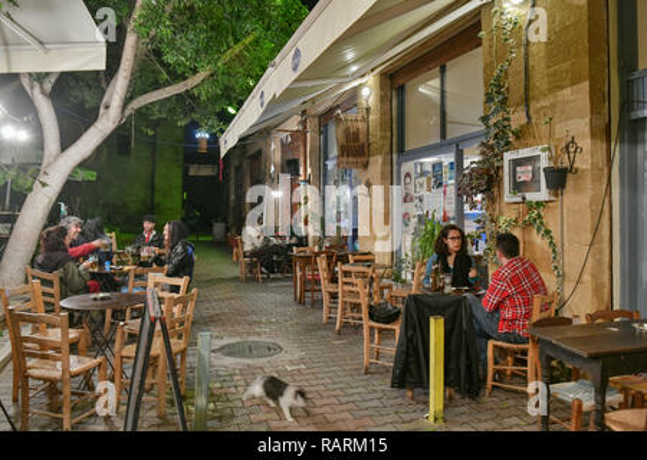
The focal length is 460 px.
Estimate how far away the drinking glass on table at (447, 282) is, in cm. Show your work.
Endpoints: (447, 273), (448, 293)
Actual size: about 23.6 cm
Apparent size = sqrt((448 - 447)^2 + (293 - 273)^2) = 20 px
Depth = focal length * actual size / apparent size = 460 * 23.6 / 20 = 542.8 cm
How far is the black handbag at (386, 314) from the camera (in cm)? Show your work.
Endpoints: (368, 312), (401, 312)
Actual size: about 35.9 cm
Apparent size = 401 - 368 = 33 px
Depth = focal length * actual size / apparent size = 460 * 35.9 / 33 = 500.4 cm
